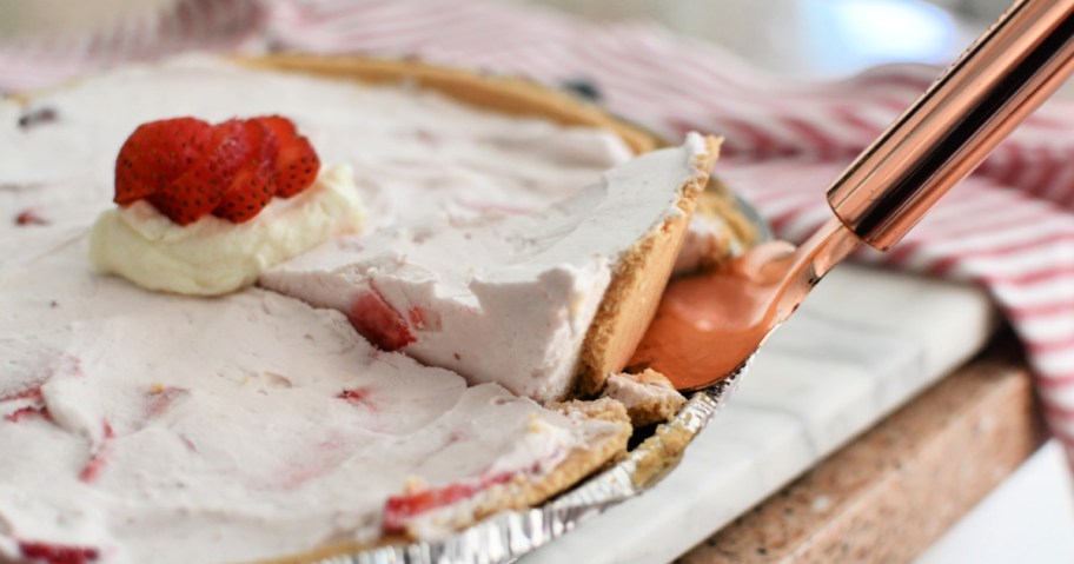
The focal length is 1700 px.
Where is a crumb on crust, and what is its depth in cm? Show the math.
Pixel: (645, 396)
Endpoints: (605, 384), (681, 407)
Apparent size = √((681 - 605)² + (407 - 384)²) = 79 px
Actual size ≈ 1.5 cm
Distance = focal length · actual size / apparent size = 1700 · 1.5 / 79 = 32.3 cm
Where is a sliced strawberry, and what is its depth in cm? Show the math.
Pixel: (205, 176)
Endpoints: (168, 217), (246, 130)
Apparent size = √((246 - 168)² + (217 - 130)²) = 117 px
Actual size ≈ 2.4 cm
Distance = focal length · actual size / apparent size = 1700 · 2.4 / 117 = 34.9 cm
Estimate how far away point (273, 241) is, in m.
0.36
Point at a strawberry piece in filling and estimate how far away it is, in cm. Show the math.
Pixel: (379, 322)
Endpoints: (355, 299), (405, 345)
Apparent size = √((405 - 355)² + (345 - 299)²) = 68 px
Actual size ≈ 1.4 cm
Distance = focal length · actual size / apparent size = 1700 · 1.4 / 68 = 35.0 cm
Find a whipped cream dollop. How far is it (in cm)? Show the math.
Pixel: (221, 240)
Endpoints: (94, 264), (363, 212)
Apparent size = √((363 - 94)² + (264 - 212)²) = 274 px
Actual size ≈ 5.8 cm
Distance = focal length · actual size / apparent size = 1700 · 5.8 / 274 = 36.0 cm
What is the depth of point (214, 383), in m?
0.33
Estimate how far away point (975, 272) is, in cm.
45.6
